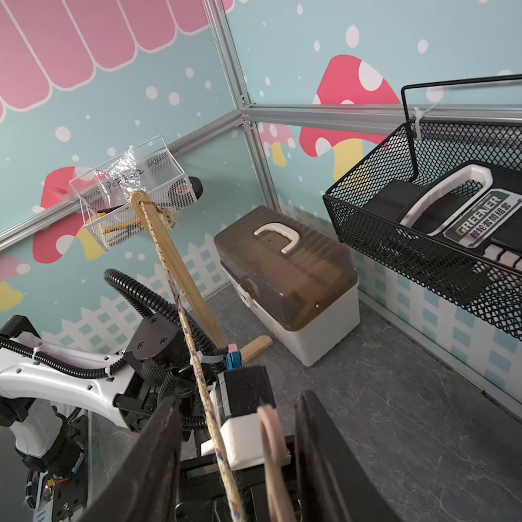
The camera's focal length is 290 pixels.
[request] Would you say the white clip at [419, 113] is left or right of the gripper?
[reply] right
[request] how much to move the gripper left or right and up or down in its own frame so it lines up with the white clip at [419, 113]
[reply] right by 223 millimeters and up by 71 millimeters
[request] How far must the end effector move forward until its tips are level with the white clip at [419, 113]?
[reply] 337 millimeters
